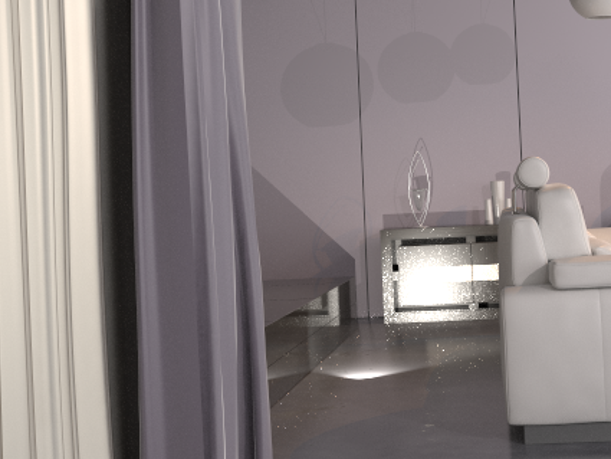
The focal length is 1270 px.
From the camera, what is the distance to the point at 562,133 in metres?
7.81

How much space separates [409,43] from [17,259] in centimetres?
620

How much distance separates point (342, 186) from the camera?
26.3ft

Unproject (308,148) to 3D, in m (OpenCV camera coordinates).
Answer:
(0.02, -0.51, 8.06)

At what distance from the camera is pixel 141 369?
7.51 ft

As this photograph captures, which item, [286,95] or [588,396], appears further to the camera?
[286,95]

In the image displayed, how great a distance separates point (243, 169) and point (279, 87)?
5.26m

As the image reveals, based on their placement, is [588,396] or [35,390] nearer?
[35,390]

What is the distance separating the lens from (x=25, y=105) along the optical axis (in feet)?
6.76

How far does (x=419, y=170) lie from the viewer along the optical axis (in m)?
7.96

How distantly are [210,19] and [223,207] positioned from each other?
0.36 metres

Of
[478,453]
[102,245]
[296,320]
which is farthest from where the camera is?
[296,320]

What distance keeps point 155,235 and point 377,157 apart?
18.9ft

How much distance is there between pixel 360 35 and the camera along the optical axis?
26.2 ft

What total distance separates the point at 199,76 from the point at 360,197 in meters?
5.66

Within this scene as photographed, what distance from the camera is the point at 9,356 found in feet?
6.41

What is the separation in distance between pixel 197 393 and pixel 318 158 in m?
5.80

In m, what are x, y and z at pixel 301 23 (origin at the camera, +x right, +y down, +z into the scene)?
(-0.03, -1.30, 8.04)

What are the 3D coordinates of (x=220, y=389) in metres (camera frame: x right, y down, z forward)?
(-0.15, 0.29, 2.38)

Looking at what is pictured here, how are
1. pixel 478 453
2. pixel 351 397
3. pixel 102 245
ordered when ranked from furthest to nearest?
1. pixel 351 397
2. pixel 478 453
3. pixel 102 245

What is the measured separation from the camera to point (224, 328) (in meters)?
2.46

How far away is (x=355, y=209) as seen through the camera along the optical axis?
316 inches

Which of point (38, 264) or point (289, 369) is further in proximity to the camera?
point (289, 369)
